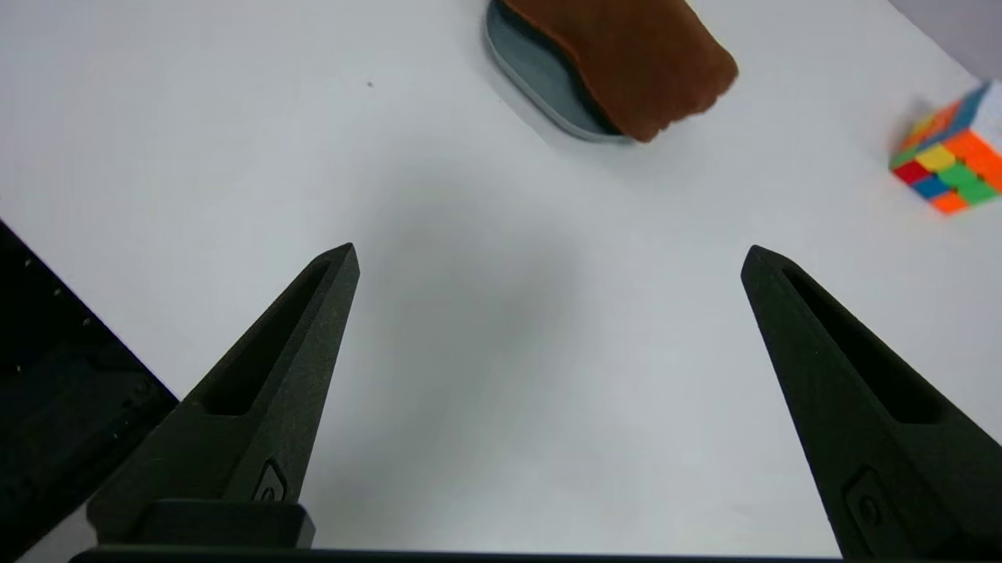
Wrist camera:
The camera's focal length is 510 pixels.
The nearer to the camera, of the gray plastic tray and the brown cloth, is the brown cloth.
